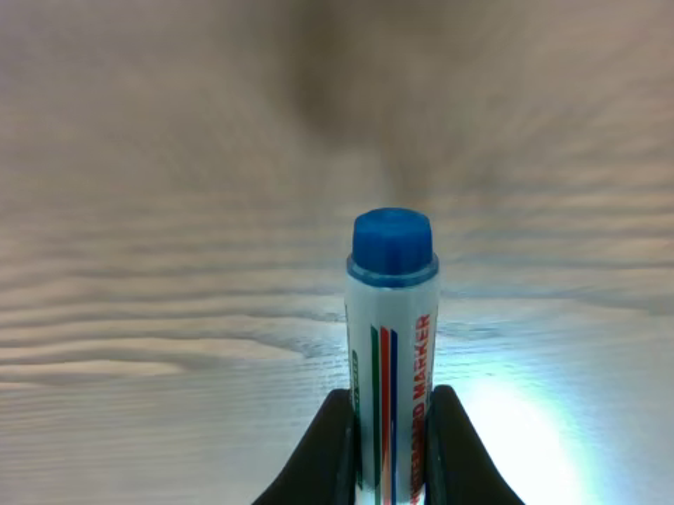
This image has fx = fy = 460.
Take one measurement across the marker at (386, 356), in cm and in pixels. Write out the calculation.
Physical size ≈ 1.4 cm
Edge pixels: (350, 355), (433, 358)
Apparent size = sqrt((433 - 350)^2 + (358 - 355)^2) = 83 px
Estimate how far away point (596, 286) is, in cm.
20.3
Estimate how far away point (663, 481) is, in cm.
22.2
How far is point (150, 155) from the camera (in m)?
0.201
